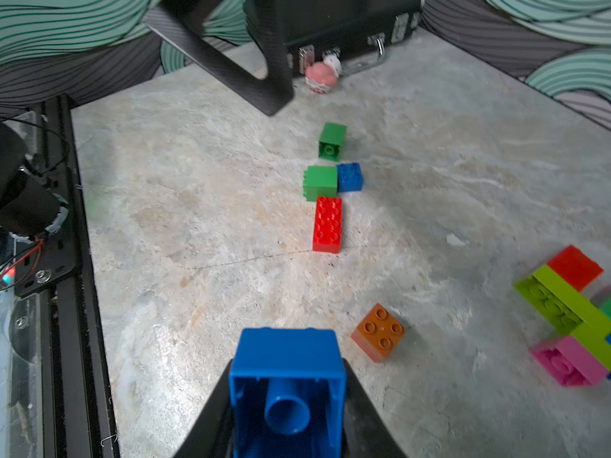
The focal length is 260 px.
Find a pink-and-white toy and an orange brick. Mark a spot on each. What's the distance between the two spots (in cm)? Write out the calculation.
Pink-and-white toy: pixel (321, 74), depth ≈ 44.8 cm
Orange brick: pixel (379, 330), depth ≈ 23.7 cm
Offset across the image ≈ 33.5 cm
Depth offset = 44.8 - 23.7 = 21.1 cm
Straight-line distance = √(offset across the image² + depth offset²) = √(33.5² + 21.1²) = 39.6 cm
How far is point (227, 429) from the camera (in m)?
0.07
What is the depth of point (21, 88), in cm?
48.8
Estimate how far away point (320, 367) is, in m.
0.08
